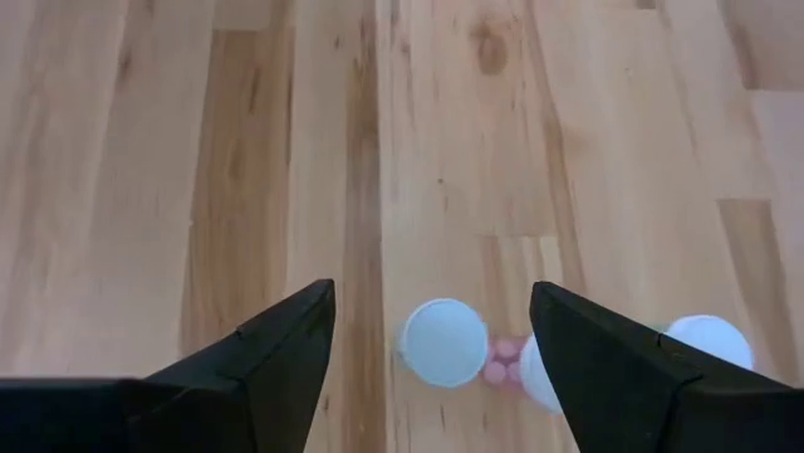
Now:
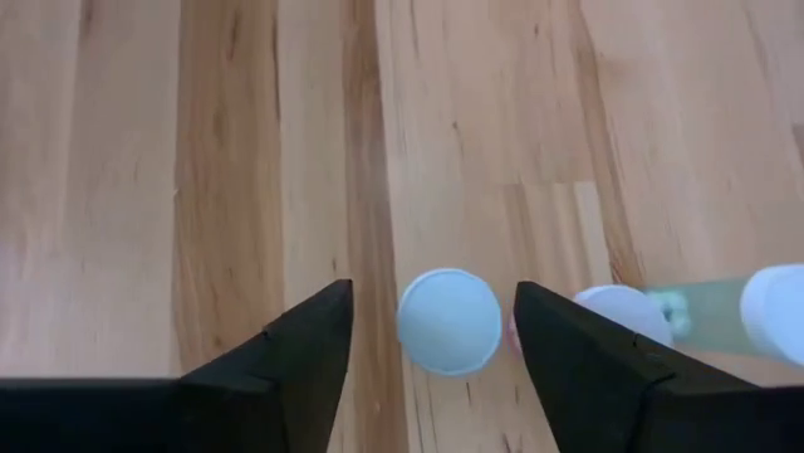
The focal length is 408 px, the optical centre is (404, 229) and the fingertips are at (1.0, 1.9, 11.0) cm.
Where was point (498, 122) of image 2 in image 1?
[477, 180]
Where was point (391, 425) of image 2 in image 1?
[373, 445]
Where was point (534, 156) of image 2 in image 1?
[507, 212]
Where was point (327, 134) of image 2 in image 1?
[330, 180]
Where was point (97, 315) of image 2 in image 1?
[108, 331]
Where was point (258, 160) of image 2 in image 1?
[268, 200]
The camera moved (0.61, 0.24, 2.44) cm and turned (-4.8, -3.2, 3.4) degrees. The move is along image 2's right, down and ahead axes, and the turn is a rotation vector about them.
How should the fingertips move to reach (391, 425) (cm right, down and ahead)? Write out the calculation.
Match in image 1: (373, 445)
Lens distortion: small
Corrected for the turn = (373, 445) rotated by (4.8, 3.2, -3.4) degrees = (408, 403)
Parallax in y = 403 - 425 = -22 px
Pixels from centre = 403 - 229 = 174 px
Depth = (focal length × move down - pixels from centre × move ahead) / parallax = (408 × 0.24 - 174 × 2.44) / (-22) = (97.92 - 424.56) / (-22) = -326.64 / (-22) = 14.8 cm
Right of the camera = (x - centre x) × depth / focal length = (391 - 404) × 14.8 / 408 = -0.5 cm
Down from the camera = (y - centre y) × depth / focal length = (425 - 229) × 14.8 / 408 = 7.1 cm
From the fingertips = (right, down, depth) - fingertips = (-0.5, 7.1, 14.8) - (1.0, 1.9, 11.0) = (-1.5, 5.2, 3.8) cm
If I closed now, would that point be between the fingertips? no
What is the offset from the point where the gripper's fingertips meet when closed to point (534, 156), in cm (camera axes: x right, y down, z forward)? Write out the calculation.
Match in image 1: (507, 212)
Lens distortion: small
Corrected for the turn = (507, 212) rotated by (4.8, 3.2, -3.4) degrees = (530, 170)
Parallax in y = 170 - 156 = 14 px
Pixels from centre = 170 - 229 = -59 px
Depth = (focal length × move down - pixels from centre × move ahead) / parallax = (408 × 0.24 - (-59) × 2.44) / 14 = (97.92 - (-143.96)) / 14 = 241.88 / 14 = 17.3 cm
Right of the camera = (x - centre x) × depth / focal length = (534 - 404) × 17.3 / 408 = 5.5 cm
Down from the camera = (y - centre y) × depth / focal length = (156 - 229) × 17.3 / 408 = -3.1 cm
From the fingertips = (right, down, depth) - fingertips = (5.5, -3.1, 17.3) - (1.0, 1.9, 11.0) = (4.5, -5.0, 6.3) cm
If I closed now, would that point be between the fingertips? no
